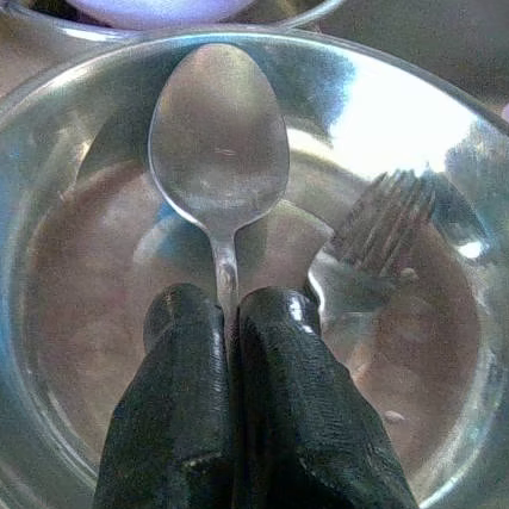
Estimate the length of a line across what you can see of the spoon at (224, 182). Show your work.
Real span ≈ 3.8 cm
Edges: (173, 208), (289, 150)
Span in the image = √((289 - 173)² + (208 - 150)²) = 130 px
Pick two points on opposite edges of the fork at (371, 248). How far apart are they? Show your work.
Real span ≈ 2.1 cm
Edges: (339, 228), (396, 265)
Span in the image = √((396 - 339)² + (265 - 228)²) = 68 px
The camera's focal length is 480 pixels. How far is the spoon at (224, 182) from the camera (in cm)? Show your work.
Distance from the camera = focal length · real span / span in the image = 480 · 3.8 / 130 = 14.0 cm
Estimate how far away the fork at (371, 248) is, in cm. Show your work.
Distance from the camera = focal length · real span / span in the image = 480 · 2.1 / 68 = 14.8 cm
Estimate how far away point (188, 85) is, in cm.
13.8
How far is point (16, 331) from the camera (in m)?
0.128
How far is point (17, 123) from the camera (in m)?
0.134
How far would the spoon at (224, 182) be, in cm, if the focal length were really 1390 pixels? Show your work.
Distance from the camera = focal length · real span / span in the image = 1390 · 3.8 / 130 = 40.6 cm
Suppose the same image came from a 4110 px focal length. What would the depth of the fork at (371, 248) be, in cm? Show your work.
Distance from the camera = focal length · real span / span in the image = 4110 · 2.1 / 68 = 126.9 cm
